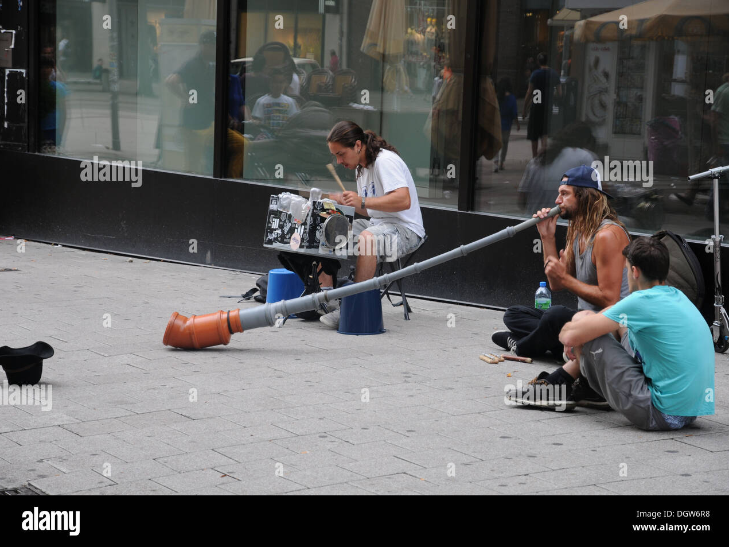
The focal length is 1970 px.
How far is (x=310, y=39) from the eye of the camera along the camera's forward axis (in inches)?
759

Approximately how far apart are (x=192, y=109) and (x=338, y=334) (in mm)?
7114

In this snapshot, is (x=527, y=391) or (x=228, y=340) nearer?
(x=527, y=391)

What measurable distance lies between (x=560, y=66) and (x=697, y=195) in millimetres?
1956

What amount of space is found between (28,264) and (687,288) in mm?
8620

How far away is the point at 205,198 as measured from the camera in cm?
2017

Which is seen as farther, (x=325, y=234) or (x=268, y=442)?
(x=325, y=234)

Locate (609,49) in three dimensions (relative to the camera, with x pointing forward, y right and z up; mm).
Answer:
(15561, 1938, 1771)

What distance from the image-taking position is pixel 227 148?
794 inches

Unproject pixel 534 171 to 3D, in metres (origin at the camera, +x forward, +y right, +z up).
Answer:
(16.58, 1.43, 0.86)

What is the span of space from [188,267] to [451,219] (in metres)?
3.90

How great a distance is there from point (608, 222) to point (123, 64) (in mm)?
11884

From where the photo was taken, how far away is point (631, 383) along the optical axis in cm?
970

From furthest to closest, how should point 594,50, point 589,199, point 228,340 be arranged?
point 594,50
point 228,340
point 589,199

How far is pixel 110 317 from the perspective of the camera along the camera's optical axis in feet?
49.4

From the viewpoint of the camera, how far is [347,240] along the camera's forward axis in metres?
14.1

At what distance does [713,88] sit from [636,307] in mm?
5519

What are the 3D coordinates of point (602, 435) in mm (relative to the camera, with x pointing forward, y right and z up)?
(9773, 1180, -805)

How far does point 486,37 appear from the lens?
1673 cm

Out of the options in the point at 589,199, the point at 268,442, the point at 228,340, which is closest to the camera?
the point at 268,442

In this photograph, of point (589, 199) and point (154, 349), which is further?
point (154, 349)

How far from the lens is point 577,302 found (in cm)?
1552
